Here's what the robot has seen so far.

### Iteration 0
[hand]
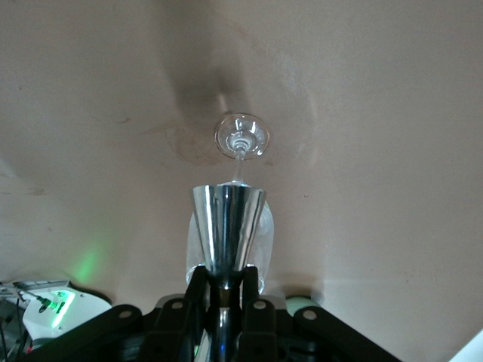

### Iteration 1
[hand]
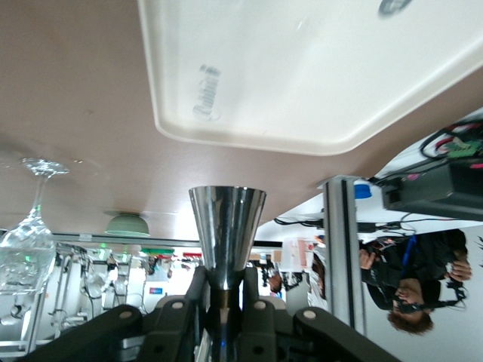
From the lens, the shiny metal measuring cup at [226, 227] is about 13.7 cm away.
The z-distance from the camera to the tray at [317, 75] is 23.2 cm.
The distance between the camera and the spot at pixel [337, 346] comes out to 9.3 cm.
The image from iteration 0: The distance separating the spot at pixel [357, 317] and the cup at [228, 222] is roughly 72.7 cm.
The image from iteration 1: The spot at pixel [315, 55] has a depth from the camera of 21.0 cm.
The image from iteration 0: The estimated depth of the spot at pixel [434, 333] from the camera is 76.9 cm.
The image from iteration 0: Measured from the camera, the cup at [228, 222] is 14.1 cm away.
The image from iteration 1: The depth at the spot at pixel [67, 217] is 101.8 cm.
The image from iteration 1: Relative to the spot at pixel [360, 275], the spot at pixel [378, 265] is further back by 115.6 cm.
